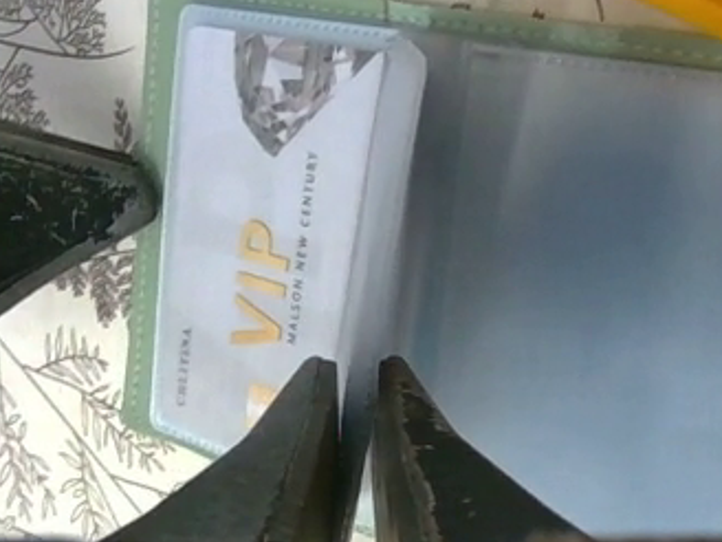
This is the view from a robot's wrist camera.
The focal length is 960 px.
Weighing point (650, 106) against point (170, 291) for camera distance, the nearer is point (650, 106).
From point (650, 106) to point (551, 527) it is 3.5 in.
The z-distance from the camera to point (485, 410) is 6.7 in.
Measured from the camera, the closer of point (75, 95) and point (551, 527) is point (551, 527).
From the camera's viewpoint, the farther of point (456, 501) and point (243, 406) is point (243, 406).
